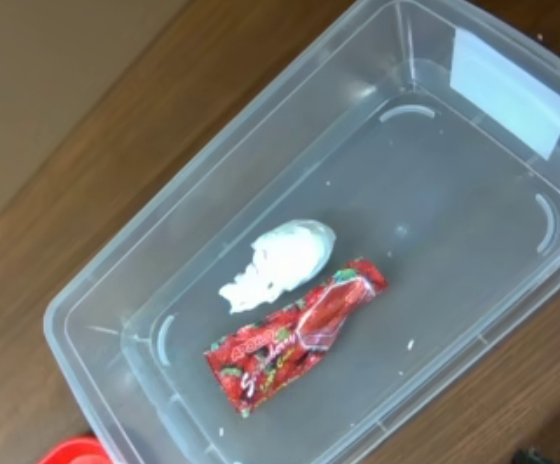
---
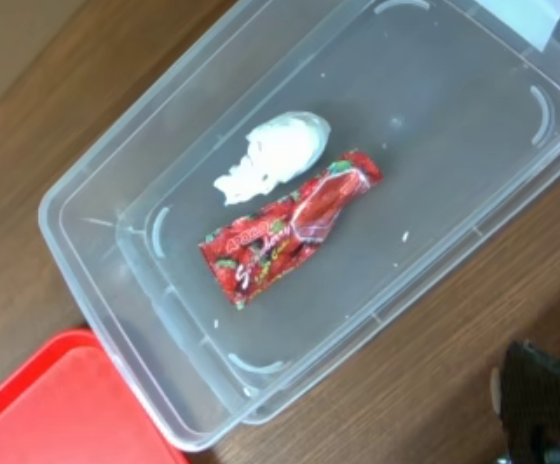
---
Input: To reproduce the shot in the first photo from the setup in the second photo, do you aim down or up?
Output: up
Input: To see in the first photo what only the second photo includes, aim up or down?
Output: down
